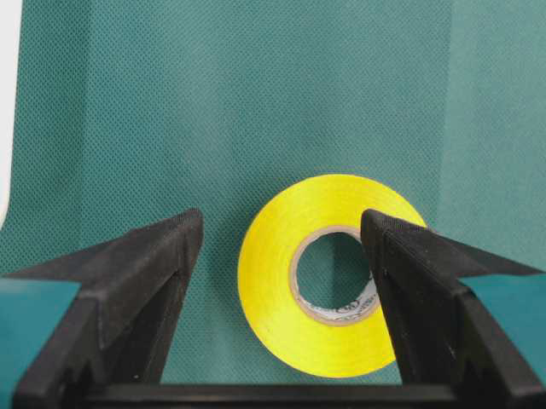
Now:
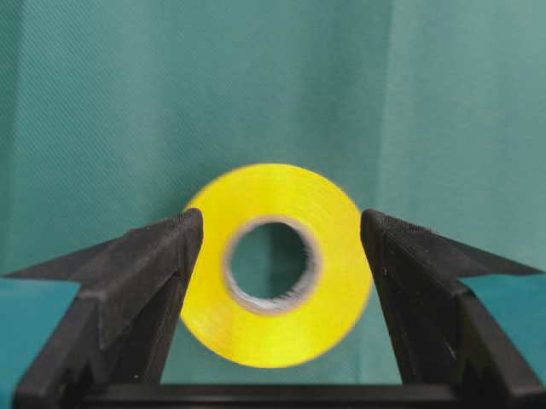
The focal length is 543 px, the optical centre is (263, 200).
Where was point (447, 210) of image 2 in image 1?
[509, 220]
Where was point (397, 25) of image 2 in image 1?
[457, 34]
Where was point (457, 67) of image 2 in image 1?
[518, 76]
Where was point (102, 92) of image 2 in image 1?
[168, 103]
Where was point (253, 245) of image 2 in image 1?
[316, 255]
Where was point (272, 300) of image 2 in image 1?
[337, 310]
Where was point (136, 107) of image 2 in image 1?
[201, 118]
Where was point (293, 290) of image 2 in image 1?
[357, 300]
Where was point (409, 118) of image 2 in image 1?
[470, 127]
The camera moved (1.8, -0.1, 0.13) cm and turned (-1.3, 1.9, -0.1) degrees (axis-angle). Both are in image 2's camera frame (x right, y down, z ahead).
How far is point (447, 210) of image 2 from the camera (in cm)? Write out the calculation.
Same point in image 1: (509, 220)
Lens distortion: small
Corrected for the turn = (509, 220) rotated by (1.3, -1.9, 0.1) degrees = (487, 208)
Disparity in x = 487 − 447 = 40 px
Pixels from centre = 487 − 263 = 224 px
Depth = (focal length × move right − pixels from centre × move ahead) ÷ disparity = (543 × 1.8 − 224 × 0.13) ÷ 40 = (977.4 − 29.12) ÷ 40 = 948.28 ÷ 40 = 23.7 cm
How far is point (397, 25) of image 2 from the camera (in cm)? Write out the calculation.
Same point in image 1: (457, 34)
Lens distortion: small
Corrected for the turn = (457, 34) rotated by (1.3, -1.9, 0.1) degrees = (439, 23)
Disparity in x = 439 − 397 = 42 px
Pixels from centre = 439 − 263 = 176 px
Depth = (focal length × move right − pixels from centre × move ahead) ÷ disparity = (543 × 1.8 − 176 × 0.13) ÷ 42 = (977.4 − 22.88) ÷ 42 = 954.52 ÷ 42 = 22.7 cm
